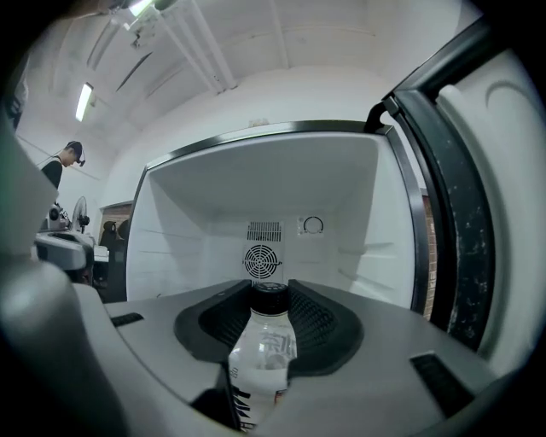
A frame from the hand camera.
Could you estimate how far the black cap seen at (270, 300) is from the camera?
9.2 cm.

distance from pixel (322, 239) to the black cap seen at (270, 300)?
23.2 cm.

depth from camera for pixel (247, 248)
32.6 cm.

How much distance separates the camera from pixel (217, 236)?
35.2 cm.

